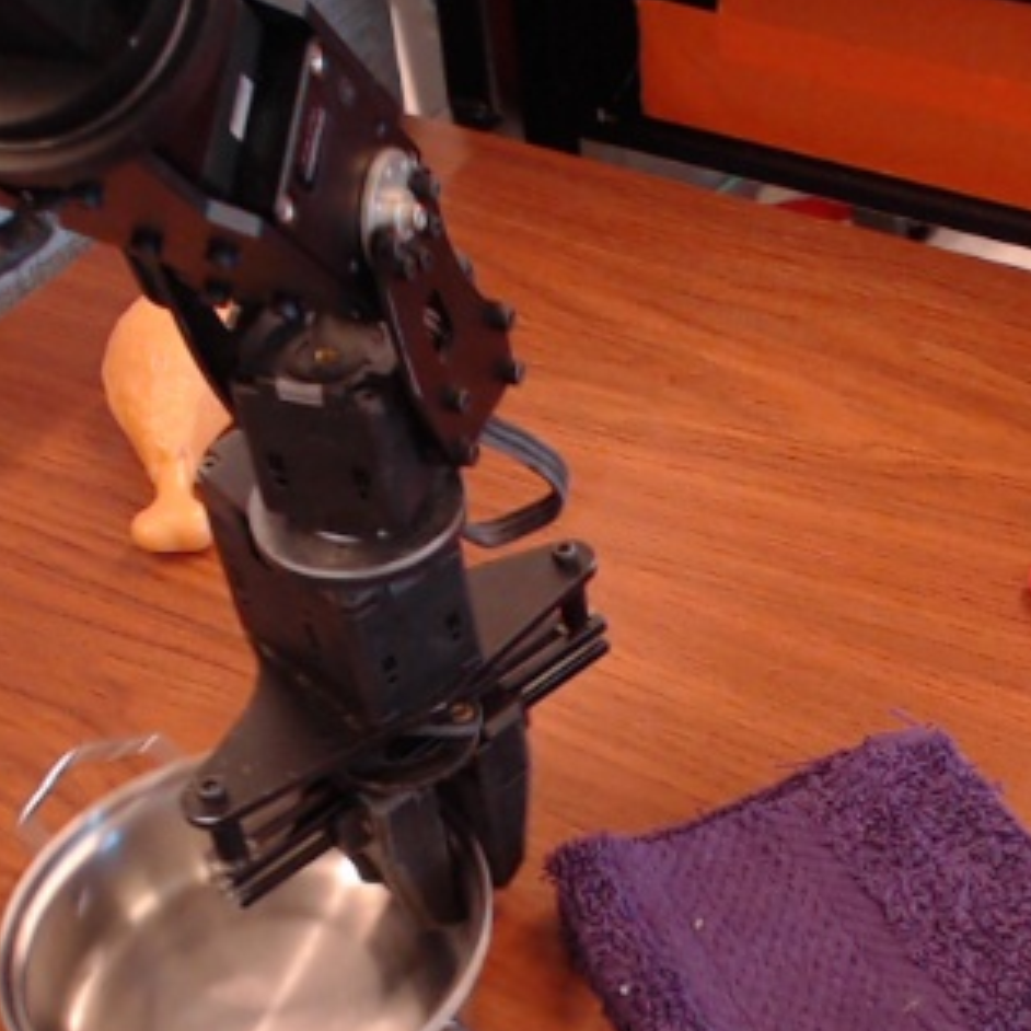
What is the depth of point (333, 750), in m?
0.39
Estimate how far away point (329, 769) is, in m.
0.39
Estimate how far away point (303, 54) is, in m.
0.29
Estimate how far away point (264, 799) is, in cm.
38.3
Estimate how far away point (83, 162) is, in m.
0.25
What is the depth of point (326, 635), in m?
0.38
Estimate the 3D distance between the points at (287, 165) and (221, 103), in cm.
1.4
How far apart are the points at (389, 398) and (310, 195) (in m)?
0.05
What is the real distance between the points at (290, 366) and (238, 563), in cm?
6.2
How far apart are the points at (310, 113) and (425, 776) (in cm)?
16.3
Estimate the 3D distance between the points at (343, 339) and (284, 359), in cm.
1.1
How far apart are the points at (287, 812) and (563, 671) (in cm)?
6.9
